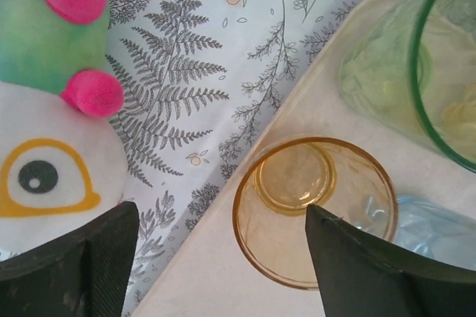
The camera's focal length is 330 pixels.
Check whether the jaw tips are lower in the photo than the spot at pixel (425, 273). No.
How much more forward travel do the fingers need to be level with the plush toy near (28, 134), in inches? 2.2in.
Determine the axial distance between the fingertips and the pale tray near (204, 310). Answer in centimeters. 0.9cm.
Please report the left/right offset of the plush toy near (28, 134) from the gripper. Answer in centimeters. Left: 11.4cm.
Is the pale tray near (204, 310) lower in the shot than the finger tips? Yes.
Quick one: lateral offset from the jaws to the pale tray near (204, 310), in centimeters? Left: 1.3cm.
